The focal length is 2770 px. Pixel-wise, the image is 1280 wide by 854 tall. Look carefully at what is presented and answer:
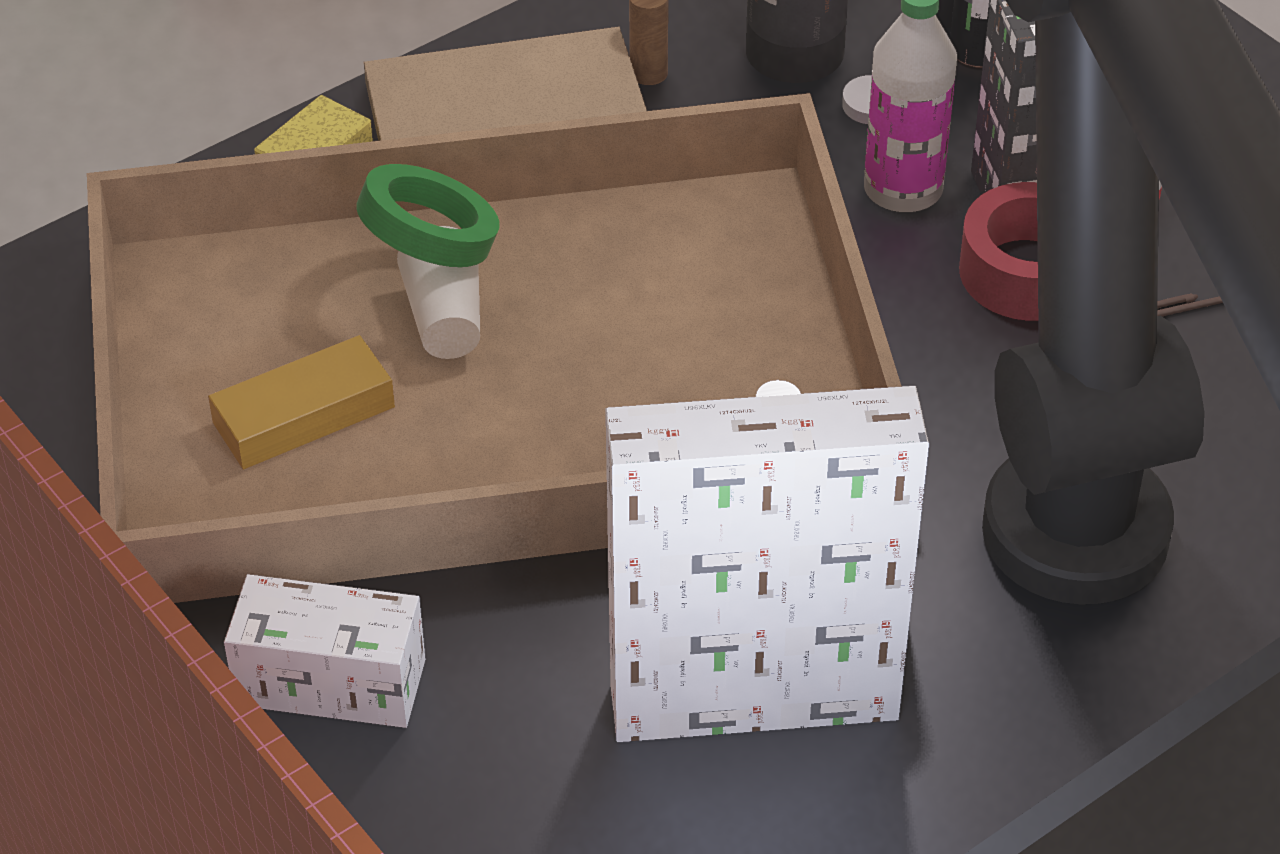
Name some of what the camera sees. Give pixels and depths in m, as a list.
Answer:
- box (503, 85): 2.398 m
- cup (443, 305): 2.166 m

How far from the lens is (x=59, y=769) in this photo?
7.603 feet

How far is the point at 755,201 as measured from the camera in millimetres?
2329

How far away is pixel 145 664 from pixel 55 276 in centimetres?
49.8

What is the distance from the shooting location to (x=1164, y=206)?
2.328m

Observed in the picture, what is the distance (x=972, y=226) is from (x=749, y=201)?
19.9cm

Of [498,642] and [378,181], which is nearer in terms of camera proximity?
[498,642]

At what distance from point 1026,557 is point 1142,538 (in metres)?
0.088

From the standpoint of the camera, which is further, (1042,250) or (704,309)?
(704,309)

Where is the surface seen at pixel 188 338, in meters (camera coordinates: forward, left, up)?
(2.222, 0.363, 0.071)

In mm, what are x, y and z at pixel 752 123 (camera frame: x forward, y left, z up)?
(2313, -94, 254)

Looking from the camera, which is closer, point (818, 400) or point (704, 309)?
point (818, 400)

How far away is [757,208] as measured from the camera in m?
2.323

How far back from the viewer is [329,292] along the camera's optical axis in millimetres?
2257

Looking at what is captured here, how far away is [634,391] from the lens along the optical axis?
2.181m

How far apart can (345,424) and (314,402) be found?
36mm

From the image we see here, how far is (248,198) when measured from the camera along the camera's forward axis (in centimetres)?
228.3

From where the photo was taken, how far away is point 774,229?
7.565ft
